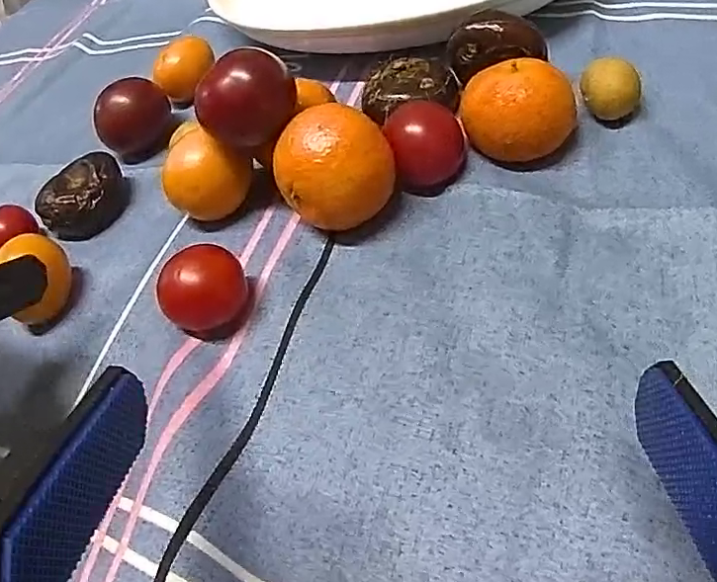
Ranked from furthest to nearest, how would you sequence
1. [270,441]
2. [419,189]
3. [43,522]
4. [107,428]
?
[419,189] > [270,441] > [107,428] > [43,522]

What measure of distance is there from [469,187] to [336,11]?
0.183 metres

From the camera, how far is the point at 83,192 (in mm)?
264

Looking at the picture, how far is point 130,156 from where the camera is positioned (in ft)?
1.010

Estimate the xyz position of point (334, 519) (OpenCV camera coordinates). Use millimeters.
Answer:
(-7, 63, 158)

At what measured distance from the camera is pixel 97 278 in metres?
0.249

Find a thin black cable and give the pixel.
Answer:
(224, 469)

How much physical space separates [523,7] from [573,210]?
0.401ft

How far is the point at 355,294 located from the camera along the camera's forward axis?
0.207 m

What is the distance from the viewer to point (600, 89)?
0.217m

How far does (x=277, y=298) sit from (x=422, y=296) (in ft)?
0.173

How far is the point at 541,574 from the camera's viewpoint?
0.439 ft

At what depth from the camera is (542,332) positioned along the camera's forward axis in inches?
6.97

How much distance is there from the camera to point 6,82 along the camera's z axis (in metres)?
0.439

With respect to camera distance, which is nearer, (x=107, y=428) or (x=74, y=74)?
(x=107, y=428)

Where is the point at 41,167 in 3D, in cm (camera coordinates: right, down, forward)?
(-19.2, -6.8, 32.6)

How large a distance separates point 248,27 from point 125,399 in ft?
0.788

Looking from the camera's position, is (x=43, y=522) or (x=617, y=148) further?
(x=617, y=148)
